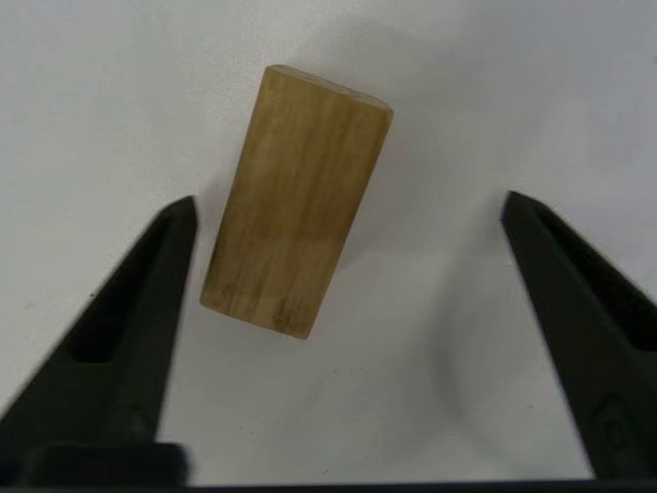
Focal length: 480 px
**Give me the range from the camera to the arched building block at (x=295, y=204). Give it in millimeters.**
108 mm.

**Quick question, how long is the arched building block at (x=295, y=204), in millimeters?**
60 mm.

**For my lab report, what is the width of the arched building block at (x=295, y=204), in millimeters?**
28 mm.

